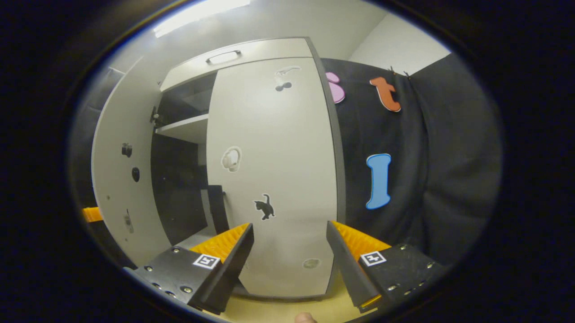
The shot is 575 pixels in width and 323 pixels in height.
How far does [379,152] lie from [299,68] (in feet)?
1.76

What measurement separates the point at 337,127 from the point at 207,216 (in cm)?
65.9

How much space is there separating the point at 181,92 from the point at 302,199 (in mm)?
543

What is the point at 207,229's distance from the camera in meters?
0.50

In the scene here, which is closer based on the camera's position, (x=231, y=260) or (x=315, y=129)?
(x=231, y=260)

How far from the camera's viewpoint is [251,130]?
0.26m

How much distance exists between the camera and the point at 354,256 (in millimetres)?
73

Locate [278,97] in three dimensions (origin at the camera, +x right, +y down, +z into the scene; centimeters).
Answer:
(-1.9, -15.4, 25.9)

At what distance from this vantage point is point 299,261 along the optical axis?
0.25m

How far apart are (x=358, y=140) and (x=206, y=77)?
2.120 ft

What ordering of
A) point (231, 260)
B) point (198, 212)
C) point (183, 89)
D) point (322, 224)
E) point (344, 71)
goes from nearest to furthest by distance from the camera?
point (231, 260)
point (322, 224)
point (183, 89)
point (198, 212)
point (344, 71)

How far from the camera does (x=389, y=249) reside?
0.07m

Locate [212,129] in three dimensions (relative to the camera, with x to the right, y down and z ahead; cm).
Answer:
(-16.1, -8.5, 26.4)

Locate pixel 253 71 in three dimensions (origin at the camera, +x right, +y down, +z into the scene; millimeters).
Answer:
(-82, -251, 264)

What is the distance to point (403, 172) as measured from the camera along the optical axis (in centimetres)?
55.1

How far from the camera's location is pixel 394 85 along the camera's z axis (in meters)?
0.55

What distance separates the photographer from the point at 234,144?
261mm

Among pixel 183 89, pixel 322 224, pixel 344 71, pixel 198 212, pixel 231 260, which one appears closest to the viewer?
pixel 231 260

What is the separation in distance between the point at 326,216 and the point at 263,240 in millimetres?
144

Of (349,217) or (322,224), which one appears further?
(349,217)

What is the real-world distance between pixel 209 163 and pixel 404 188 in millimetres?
832

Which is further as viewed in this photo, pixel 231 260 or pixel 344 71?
pixel 344 71

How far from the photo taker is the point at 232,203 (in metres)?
0.26
